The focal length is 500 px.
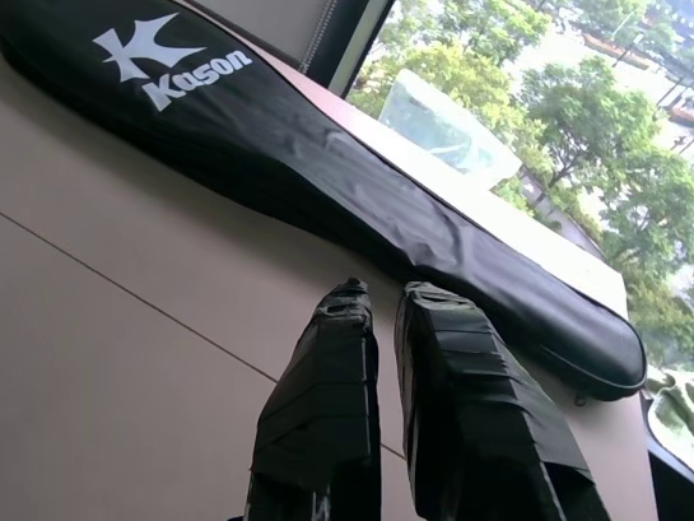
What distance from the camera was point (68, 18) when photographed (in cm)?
39.1

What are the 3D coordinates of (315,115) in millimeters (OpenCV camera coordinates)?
(-29, -132, 453)

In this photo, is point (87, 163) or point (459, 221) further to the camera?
point (459, 221)

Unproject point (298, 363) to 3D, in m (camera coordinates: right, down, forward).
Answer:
(-0.007, 0.015, 0.073)

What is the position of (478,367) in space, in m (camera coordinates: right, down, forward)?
(0.017, 0.014, 0.066)

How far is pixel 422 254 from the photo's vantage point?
398 mm

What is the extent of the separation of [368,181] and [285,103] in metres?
0.103

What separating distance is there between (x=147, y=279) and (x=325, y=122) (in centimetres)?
21.6

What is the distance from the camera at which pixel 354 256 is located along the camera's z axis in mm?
435

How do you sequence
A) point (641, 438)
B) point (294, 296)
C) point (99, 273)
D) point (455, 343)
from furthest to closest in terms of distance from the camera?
point (641, 438) → point (294, 296) → point (99, 273) → point (455, 343)

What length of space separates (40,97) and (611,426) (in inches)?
22.15

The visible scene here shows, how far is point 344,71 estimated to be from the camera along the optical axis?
771 millimetres

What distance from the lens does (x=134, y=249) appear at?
34.1 centimetres

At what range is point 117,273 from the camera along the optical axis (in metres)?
0.323

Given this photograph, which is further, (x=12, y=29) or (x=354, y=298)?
(x=12, y=29)

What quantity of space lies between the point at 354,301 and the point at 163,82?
36.2 centimetres

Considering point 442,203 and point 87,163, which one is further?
point 442,203

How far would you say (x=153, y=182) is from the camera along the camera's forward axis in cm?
38.9

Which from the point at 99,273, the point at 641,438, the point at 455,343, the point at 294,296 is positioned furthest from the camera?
the point at 641,438

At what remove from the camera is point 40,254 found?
0.308 metres

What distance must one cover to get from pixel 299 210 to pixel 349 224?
4.3 centimetres

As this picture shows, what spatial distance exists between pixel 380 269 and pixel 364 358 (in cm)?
35.8

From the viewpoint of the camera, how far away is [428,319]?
77 millimetres
